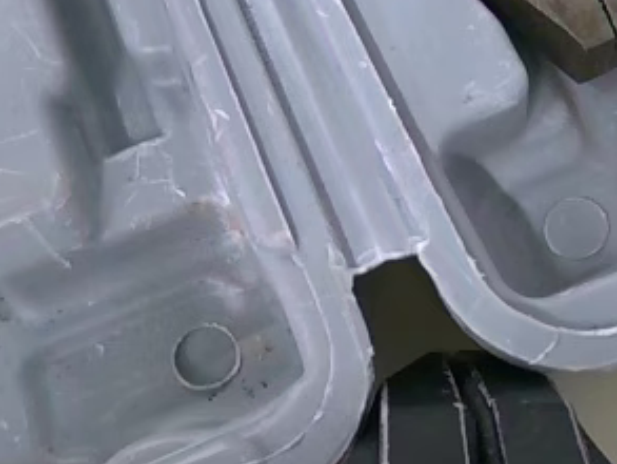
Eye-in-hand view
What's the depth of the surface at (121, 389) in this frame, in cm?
~11.0 cm.
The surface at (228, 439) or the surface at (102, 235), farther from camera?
The surface at (102, 235).
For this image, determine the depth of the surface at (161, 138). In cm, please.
~11.4 cm.
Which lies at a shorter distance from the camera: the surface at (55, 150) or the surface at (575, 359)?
The surface at (575, 359).
